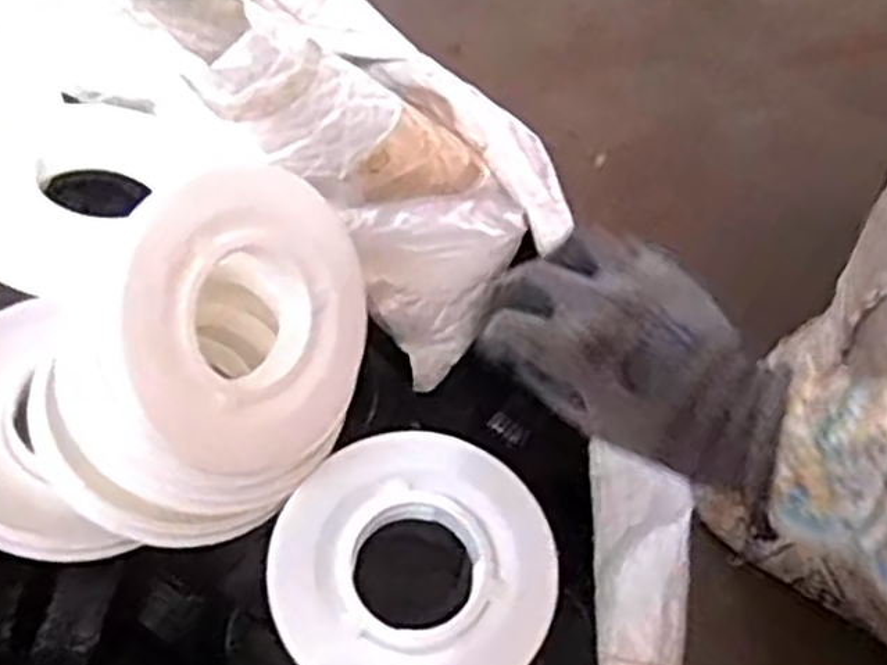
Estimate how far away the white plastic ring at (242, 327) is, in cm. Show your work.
Edge pixels: (238, 163), (238, 491)
True size ≈ 14.4 cm
Size in the image = 491 - 163 = 328 px
Focal length ≈ 960 px
Distance = focal length × true size / size in the image = 960 × 14.4 / 328 = 42.1 cm
